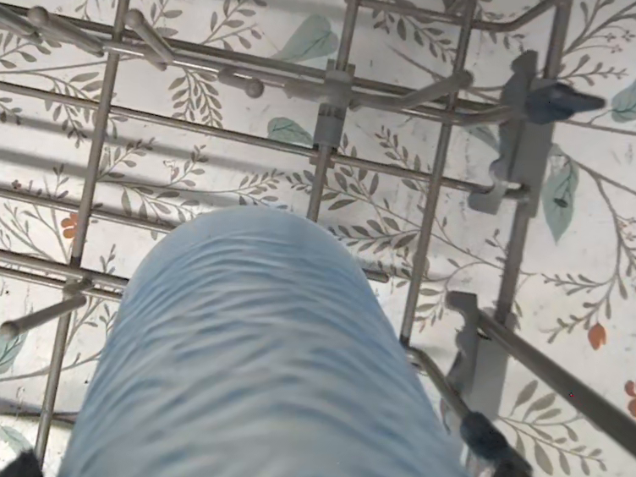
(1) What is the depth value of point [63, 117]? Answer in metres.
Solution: Looks like 0.247 m.
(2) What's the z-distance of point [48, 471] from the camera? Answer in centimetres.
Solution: 26.2 cm, roughly.
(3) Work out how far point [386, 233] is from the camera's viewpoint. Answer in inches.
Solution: Close to 10.3 in.
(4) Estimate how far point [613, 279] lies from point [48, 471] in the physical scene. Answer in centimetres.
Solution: Straight line: 26.7 cm.
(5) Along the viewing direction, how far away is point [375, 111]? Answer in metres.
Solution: Estimated at 0.255 m.
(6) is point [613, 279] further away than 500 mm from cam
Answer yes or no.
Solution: No
